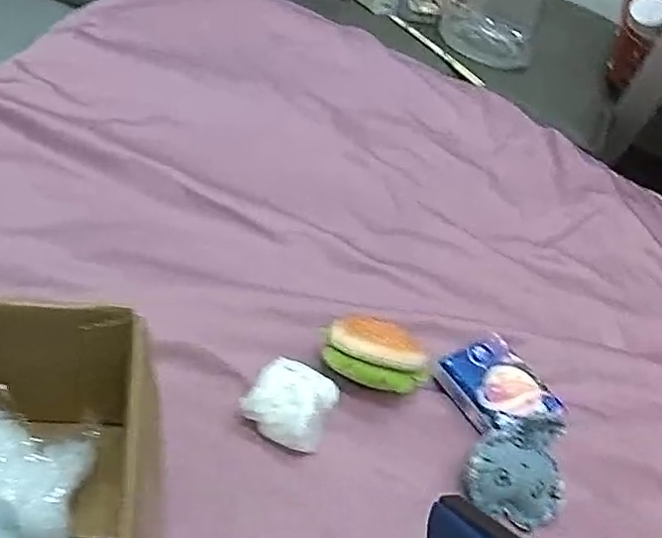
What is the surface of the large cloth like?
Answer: The cloth is a plain pinkish purple with many wrinkles and folds running across it.
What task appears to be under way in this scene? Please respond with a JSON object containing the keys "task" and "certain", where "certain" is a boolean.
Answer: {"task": "moving small items between the cloth surface and an open box", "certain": false}
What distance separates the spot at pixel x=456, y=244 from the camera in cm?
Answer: 54.5 cm.
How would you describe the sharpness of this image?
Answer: Somewhat soft and blurry
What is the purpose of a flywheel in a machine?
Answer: A flywheel stores rotational energy and helps to keep the machine's speed steady.
